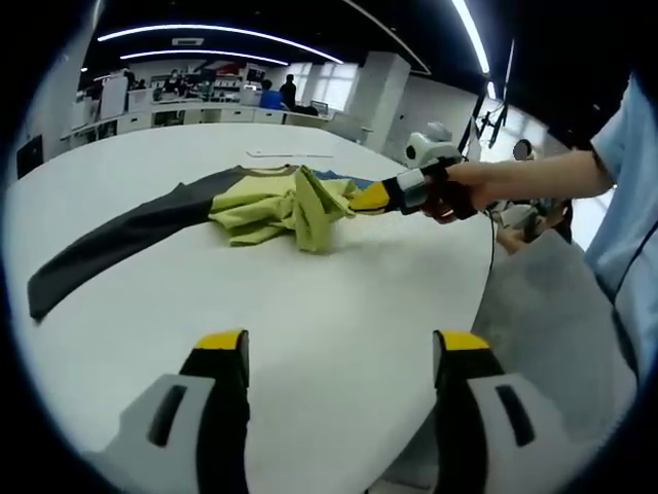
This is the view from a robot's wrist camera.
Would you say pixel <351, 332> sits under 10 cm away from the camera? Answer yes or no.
No
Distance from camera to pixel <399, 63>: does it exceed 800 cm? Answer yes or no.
No
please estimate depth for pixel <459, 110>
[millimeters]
3556 mm or so.
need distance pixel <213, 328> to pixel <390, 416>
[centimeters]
I get 15.2 cm.
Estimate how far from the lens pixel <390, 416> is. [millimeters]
Around 119 mm.
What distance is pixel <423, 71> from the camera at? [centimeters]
348.6 cm from the camera.
